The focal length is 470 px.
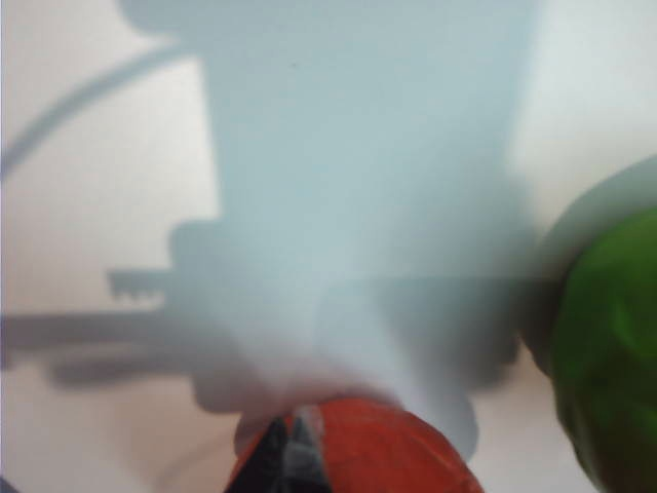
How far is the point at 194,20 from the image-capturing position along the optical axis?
9.6 cm

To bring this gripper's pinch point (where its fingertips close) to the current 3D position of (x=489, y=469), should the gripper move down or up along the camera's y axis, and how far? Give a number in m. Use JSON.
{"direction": "down", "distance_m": 0.041}

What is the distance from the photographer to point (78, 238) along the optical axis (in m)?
0.12

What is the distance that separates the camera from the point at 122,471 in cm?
15.2

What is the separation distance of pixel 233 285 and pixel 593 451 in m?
0.09

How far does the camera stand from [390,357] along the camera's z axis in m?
0.14

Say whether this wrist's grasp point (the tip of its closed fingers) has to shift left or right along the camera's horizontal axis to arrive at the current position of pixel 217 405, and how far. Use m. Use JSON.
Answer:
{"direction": "left", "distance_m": 0.027}

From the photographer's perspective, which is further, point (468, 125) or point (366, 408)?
point (366, 408)

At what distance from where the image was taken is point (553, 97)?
10.7 cm

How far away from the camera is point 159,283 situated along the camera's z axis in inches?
4.82

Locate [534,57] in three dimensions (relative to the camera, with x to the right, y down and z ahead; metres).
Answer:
(0.044, -0.041, 0.103)

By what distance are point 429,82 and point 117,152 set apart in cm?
7.2

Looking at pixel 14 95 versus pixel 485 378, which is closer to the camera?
pixel 14 95

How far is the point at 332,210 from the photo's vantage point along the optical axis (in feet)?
0.38

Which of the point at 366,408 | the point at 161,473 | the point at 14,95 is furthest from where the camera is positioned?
the point at 161,473

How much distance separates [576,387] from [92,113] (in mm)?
119

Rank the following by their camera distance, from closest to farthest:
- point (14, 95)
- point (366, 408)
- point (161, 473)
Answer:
1. point (14, 95)
2. point (366, 408)
3. point (161, 473)

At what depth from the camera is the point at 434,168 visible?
4.44 inches

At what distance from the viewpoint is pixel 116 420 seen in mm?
143

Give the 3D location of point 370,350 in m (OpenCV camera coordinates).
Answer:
(0.010, 0.031, 0.136)

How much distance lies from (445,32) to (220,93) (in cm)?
5.0

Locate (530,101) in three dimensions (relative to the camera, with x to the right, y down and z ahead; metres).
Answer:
(0.045, -0.033, 0.107)

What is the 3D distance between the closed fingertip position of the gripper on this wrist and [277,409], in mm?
51

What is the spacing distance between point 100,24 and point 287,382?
0.337 ft

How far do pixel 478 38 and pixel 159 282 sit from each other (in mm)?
96

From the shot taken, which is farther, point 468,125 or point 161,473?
point 161,473

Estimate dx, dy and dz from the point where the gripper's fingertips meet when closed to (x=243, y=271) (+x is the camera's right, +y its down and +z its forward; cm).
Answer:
(-1.5, -3.0, 2.7)
